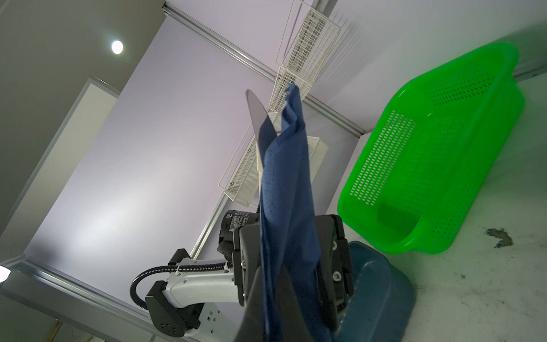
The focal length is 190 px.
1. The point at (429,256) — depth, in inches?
13.6 inches.
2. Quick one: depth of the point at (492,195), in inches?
11.9 inches.
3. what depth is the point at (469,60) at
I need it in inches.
13.7 inches.
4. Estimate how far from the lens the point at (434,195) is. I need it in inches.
11.2 inches.
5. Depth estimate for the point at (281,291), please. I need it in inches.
2.8 inches.
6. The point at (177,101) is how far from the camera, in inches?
30.4 inches.
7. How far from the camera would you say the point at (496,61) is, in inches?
12.4 inches.
